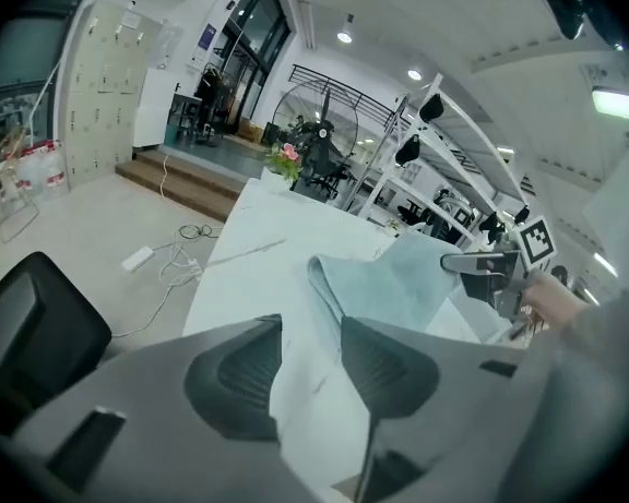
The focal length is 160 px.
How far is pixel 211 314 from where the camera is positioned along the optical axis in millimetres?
156

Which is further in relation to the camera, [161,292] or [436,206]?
[436,206]

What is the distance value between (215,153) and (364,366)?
3.103m

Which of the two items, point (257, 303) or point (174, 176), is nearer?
point (257, 303)

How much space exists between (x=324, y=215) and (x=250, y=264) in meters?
0.370

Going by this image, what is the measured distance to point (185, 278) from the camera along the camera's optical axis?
2.756 feet

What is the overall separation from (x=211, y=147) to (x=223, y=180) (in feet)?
4.595

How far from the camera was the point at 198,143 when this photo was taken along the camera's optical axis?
2.206 meters

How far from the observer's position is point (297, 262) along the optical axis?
11.61 inches

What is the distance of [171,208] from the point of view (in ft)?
3.918

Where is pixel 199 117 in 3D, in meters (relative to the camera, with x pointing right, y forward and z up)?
(-2.343, 2.299, 2.701)

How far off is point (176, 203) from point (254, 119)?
5015 mm

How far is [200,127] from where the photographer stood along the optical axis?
2443 millimetres

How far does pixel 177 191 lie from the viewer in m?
1.290

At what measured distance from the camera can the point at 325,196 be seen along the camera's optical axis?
2651 millimetres

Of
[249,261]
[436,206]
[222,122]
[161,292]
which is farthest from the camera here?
[222,122]

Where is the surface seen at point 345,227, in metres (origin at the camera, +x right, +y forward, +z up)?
(0.106, 0.554, 0.082)

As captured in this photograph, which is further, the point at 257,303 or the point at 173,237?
the point at 173,237

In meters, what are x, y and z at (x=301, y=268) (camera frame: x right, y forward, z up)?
(-0.022, 0.287, -0.031)

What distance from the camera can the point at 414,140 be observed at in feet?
3.255

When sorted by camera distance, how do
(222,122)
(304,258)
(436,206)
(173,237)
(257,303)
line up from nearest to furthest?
(257,303) → (304,258) → (173,237) → (436,206) → (222,122)

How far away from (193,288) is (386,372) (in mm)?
1068

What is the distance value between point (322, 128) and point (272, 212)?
1.078 metres
